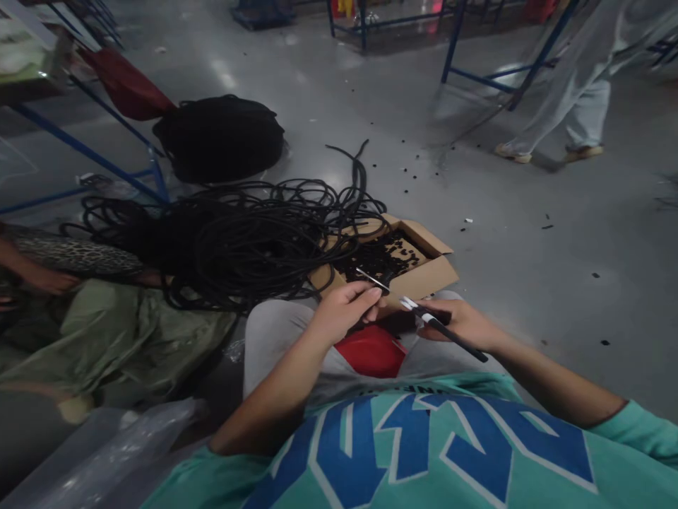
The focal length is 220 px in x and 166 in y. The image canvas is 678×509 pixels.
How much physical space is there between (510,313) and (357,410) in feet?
3.453

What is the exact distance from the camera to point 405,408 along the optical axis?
186 millimetres

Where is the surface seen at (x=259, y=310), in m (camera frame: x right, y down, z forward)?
(-0.160, 0.151, 0.481)

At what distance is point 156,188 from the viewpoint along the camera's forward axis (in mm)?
1469

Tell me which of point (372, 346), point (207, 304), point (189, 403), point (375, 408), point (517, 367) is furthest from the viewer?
point (207, 304)

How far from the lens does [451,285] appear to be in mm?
953

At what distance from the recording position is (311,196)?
1.378 metres

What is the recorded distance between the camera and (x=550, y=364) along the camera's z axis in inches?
8.26

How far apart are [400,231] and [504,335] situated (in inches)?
36.83

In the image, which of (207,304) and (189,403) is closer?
(189,403)

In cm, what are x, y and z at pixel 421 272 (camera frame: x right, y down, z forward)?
(36.3, 10.7, 94.5)

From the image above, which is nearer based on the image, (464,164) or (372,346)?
(372,346)

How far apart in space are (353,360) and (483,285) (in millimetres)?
848

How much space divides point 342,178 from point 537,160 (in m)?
1.260

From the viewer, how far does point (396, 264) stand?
3.368 ft

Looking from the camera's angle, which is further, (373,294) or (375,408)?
(373,294)

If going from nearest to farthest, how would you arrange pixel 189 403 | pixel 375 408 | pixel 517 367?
pixel 375 408 → pixel 517 367 → pixel 189 403

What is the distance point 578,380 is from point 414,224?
94.3 cm

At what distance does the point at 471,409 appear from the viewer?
174mm

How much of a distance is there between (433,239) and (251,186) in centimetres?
126.2

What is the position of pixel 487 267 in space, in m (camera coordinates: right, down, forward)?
(0.736, 0.088, 1.021)

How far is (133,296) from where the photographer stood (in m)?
0.908

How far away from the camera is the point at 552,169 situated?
1276 millimetres
